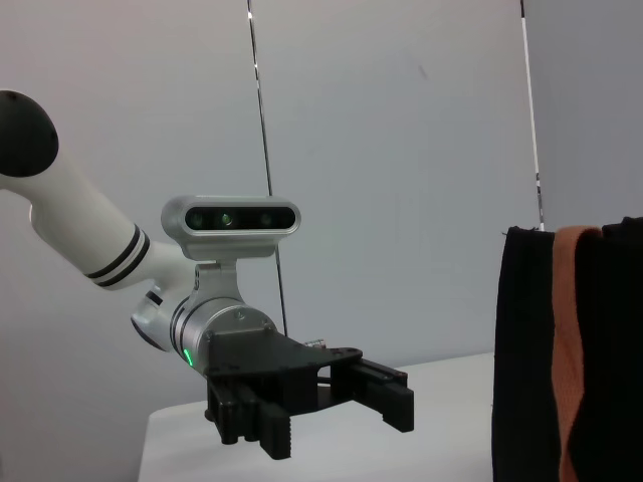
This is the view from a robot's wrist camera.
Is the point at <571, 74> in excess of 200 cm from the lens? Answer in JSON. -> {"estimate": false}
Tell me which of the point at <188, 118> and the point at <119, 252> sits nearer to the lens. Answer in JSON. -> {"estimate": "point at <119, 252>"}
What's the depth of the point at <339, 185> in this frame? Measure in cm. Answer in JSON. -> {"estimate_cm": 85.8}
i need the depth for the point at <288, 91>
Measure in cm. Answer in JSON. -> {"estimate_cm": 84.0}
